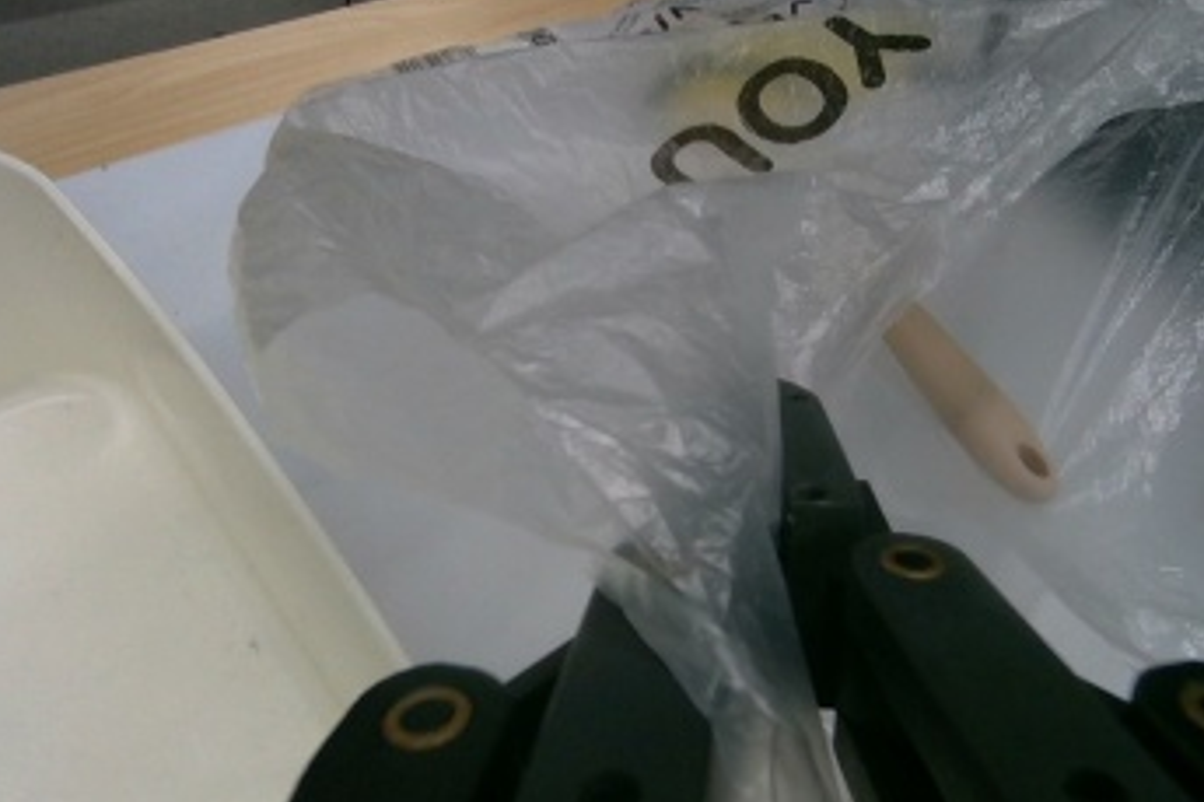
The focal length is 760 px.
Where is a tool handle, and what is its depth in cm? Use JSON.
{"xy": [971, 411], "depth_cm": 31.9}
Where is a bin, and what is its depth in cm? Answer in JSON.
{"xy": [78, 569], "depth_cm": 22.1}
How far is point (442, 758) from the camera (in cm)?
5.3
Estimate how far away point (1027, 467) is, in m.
0.318
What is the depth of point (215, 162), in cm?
32.3
